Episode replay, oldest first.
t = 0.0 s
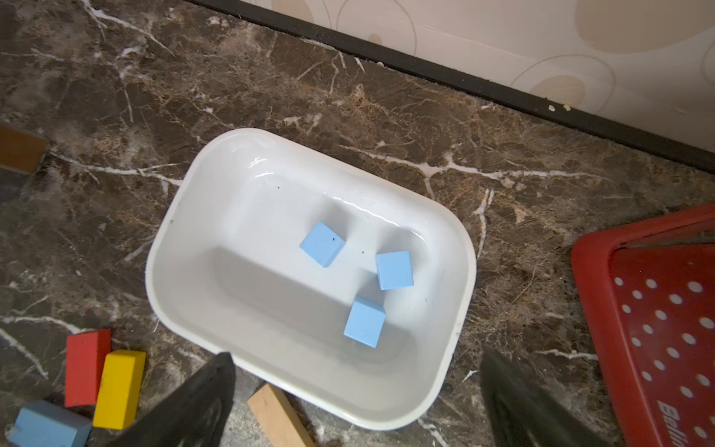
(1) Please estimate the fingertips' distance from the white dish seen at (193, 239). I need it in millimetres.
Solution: 207
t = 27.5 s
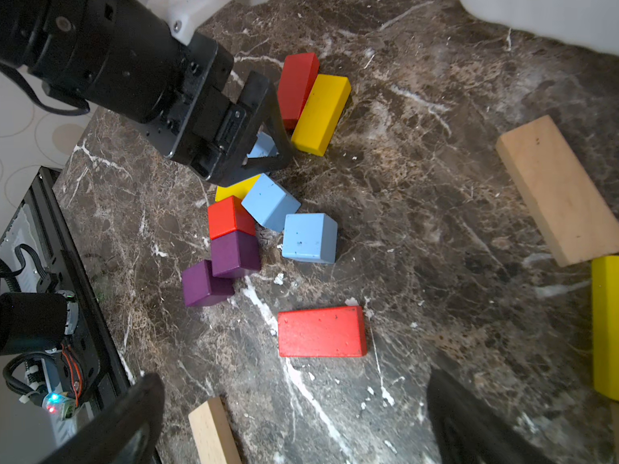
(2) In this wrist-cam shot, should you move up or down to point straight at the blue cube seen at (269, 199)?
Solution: up
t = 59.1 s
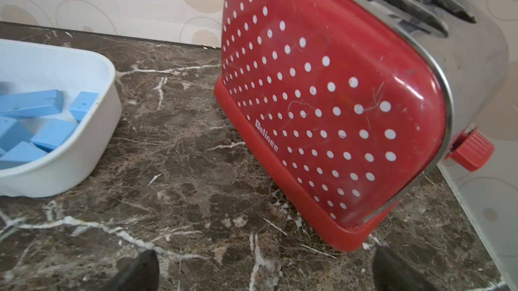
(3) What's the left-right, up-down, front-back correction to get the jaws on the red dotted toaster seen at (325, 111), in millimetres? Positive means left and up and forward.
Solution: -45, +29, +94
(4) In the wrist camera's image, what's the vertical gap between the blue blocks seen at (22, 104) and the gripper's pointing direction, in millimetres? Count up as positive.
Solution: +1
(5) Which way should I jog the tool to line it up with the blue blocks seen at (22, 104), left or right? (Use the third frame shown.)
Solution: left
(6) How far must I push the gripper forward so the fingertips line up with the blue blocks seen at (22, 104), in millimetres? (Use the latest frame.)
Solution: 187
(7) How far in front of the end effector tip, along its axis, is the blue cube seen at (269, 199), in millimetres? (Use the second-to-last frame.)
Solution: 132
